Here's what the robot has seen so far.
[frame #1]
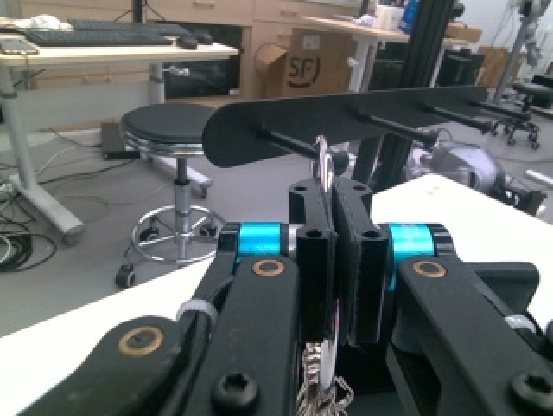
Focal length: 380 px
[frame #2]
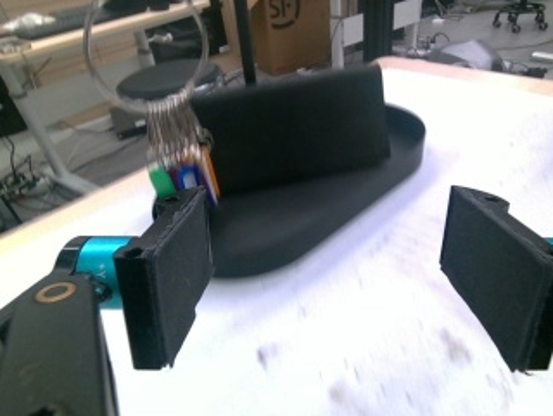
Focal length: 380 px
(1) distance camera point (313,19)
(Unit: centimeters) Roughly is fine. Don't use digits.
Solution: two hundred fifty-three centimetres
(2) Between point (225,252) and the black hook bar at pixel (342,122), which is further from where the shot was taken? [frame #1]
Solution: the black hook bar at pixel (342,122)
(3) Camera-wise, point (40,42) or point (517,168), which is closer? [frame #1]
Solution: point (40,42)
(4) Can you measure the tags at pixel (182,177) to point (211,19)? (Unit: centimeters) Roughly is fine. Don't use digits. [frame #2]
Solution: two hundred sixty-nine centimetres
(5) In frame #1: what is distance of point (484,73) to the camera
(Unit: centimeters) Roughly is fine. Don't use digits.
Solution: three hundred eighty-two centimetres
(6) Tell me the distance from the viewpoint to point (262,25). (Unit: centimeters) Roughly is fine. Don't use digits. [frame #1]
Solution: two hundred fifty-four centimetres
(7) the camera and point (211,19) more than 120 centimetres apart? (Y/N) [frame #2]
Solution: Y
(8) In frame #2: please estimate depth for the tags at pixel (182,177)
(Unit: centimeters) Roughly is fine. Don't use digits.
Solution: thirty-one centimetres
